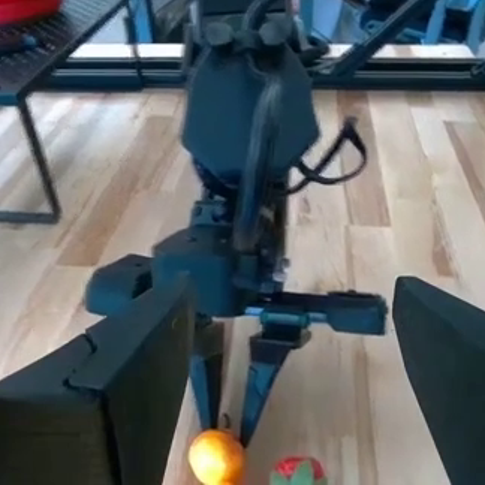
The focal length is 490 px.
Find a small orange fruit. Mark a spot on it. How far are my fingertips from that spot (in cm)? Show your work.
Where the fingertips would meet: pixel (296, 305), depth ≈ 11.0 cm
Small orange fruit: pixel (216, 454), depth ≈ 25.5 cm
Ahead = object depth - fingertip depth = 25.5 - 11.0 = 14.5 cm
Right of the fingertips ≈ -2.9 cm
Down from the fingertips ≈ 10.5 cm
Total distance = √(ahead² + right² + down²) = √(14.5² + (-2.9)² + 10.5²) = 18.1 cm
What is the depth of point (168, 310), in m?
0.086
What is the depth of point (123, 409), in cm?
6.5
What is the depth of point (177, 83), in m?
0.730
